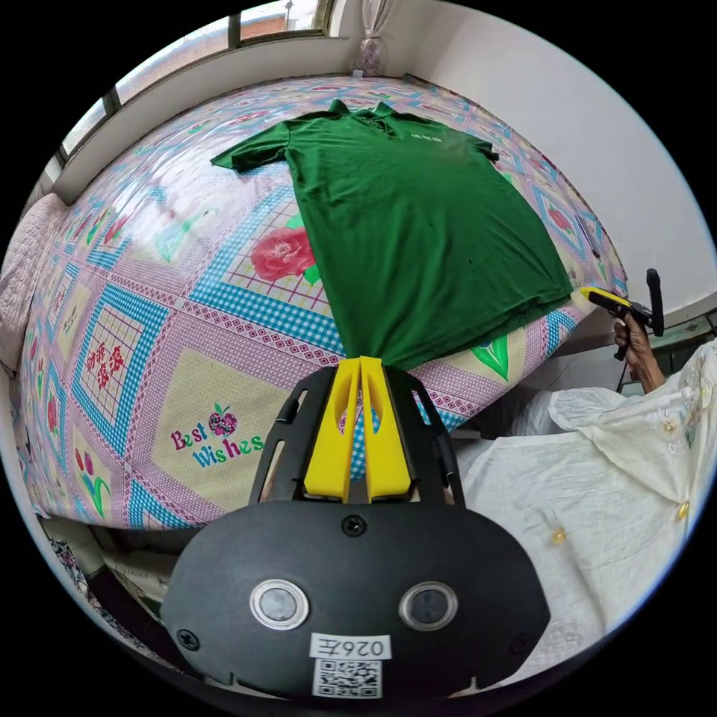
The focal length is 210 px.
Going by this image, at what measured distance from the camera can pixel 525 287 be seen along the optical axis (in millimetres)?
313

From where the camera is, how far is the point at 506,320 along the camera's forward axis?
29.0 centimetres
